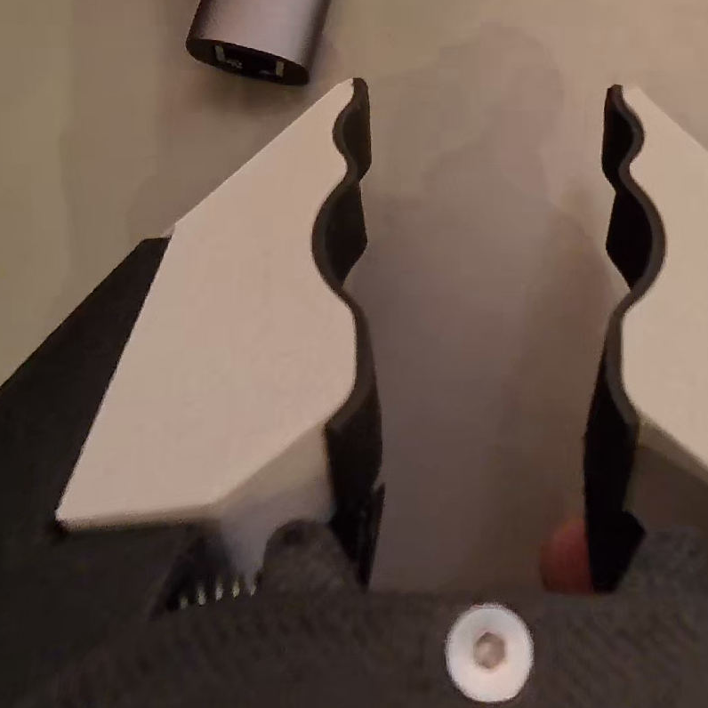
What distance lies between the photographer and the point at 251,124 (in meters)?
0.17

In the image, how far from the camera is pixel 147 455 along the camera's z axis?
7.6 centimetres

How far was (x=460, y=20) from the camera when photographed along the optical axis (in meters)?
0.17

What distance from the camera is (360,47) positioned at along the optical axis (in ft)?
0.57

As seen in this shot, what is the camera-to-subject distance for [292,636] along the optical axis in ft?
0.19

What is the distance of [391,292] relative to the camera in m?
0.16
